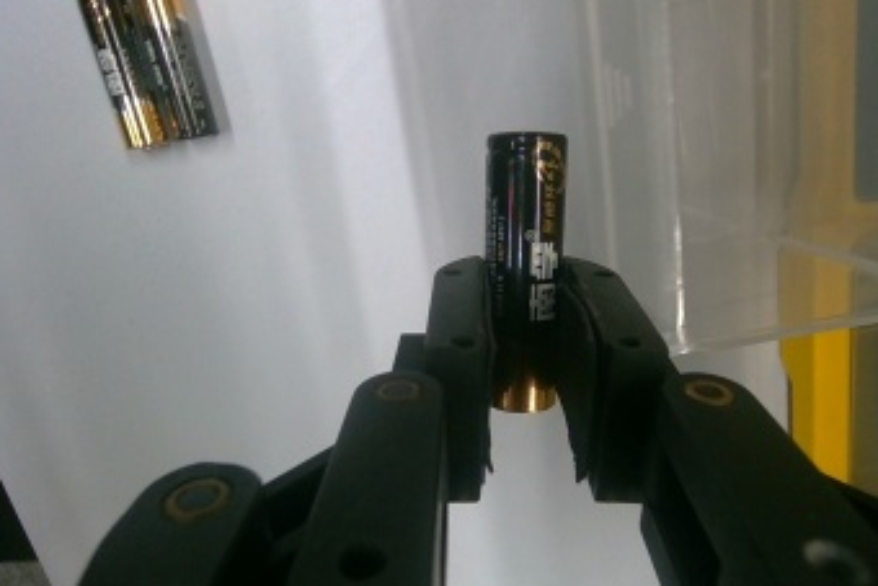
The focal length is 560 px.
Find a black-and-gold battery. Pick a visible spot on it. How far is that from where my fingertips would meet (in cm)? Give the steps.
Where the fingertips would meet: at (521, 324), depth ≈ 11.2 cm
Black-and-gold battery: at (179, 86), depth ≈ 18.1 cm
Ahead = object depth - fingertip depth = 18.1 - 11.2 = 6.9 cm
Right of the fingertips ≈ -10.5 cm
Down from the fingertips ≈ -7.3 cm
Distance = √(ahead² + right² + down²) = √(6.9² + (-10.5)² + (-7.3)²) = 14.5 cm
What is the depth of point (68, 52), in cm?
18.5
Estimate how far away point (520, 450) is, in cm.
24.8
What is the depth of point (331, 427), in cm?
23.4
